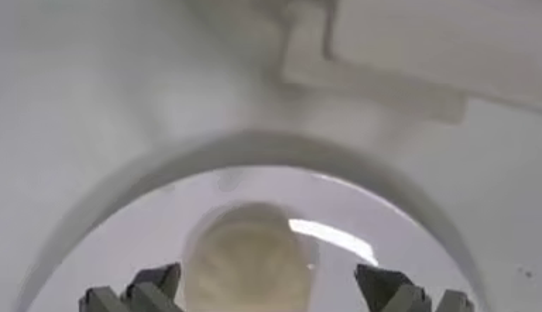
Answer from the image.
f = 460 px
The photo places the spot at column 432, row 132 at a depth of 313 mm.
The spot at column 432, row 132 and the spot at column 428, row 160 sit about 19 mm from each other.
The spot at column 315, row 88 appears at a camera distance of 303 mm.
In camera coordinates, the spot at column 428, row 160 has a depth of 311 mm.
